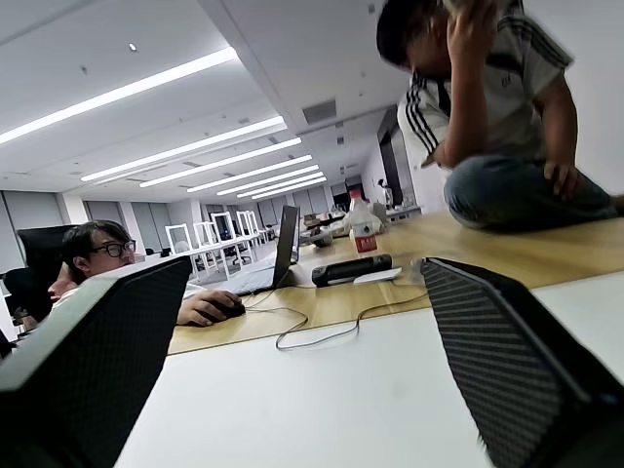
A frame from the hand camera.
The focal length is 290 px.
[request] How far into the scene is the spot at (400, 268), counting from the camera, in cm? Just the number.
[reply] 67.7
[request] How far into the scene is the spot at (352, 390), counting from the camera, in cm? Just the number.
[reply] 28.9
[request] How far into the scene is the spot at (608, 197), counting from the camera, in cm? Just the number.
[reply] 72.1
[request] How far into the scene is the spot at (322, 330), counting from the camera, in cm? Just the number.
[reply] 44.8
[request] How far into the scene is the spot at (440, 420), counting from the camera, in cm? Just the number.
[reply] 22.7
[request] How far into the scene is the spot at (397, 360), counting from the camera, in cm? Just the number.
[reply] 32.1
